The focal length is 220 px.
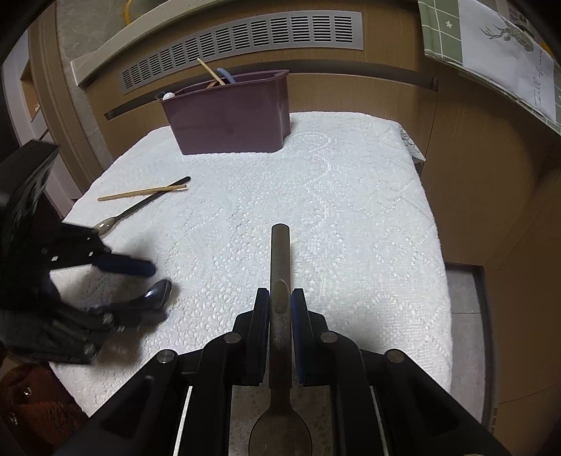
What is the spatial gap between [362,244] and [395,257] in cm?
3.0

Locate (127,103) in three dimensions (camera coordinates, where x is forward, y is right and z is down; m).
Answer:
(0.432, -0.430, -0.360)

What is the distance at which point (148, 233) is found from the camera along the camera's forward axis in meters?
0.21

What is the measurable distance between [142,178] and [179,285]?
0.775 feet

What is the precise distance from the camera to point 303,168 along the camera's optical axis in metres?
0.25

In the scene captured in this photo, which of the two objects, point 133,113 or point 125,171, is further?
point 133,113

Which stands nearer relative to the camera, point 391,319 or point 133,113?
point 391,319

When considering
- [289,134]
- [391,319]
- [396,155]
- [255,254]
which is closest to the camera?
[391,319]

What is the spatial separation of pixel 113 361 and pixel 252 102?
30.5 centimetres

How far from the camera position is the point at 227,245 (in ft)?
0.61

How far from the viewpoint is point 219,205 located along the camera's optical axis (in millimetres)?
223

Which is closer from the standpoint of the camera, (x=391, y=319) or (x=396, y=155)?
(x=391, y=319)

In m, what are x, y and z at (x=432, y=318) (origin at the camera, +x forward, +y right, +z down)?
(0.117, 0.107, 0.062)

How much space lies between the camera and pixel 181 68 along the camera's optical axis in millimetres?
351

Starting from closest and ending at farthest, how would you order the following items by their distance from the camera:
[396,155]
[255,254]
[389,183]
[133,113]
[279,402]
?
[279,402]
[255,254]
[389,183]
[396,155]
[133,113]

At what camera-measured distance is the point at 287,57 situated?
1.026 ft

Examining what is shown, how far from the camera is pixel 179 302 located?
151 millimetres

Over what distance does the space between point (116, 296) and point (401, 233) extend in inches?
10.48

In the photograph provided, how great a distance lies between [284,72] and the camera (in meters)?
0.24

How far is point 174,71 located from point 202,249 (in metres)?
0.44

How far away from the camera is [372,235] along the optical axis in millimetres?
174

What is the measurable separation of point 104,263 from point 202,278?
0.287 feet

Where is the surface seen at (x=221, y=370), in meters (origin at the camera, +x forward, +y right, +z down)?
(0.058, -0.019, 0.046)
